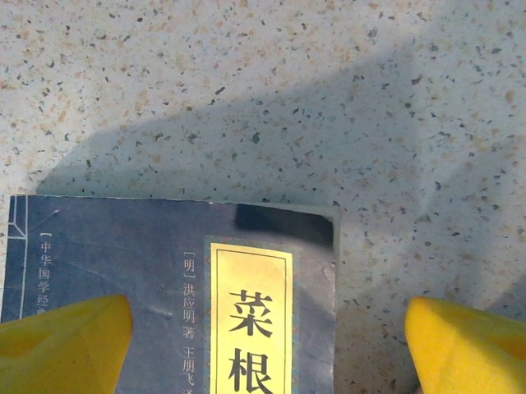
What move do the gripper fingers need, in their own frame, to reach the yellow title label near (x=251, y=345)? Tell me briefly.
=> Should be 5 mm to the left, 23 mm down and 8 mm forward.
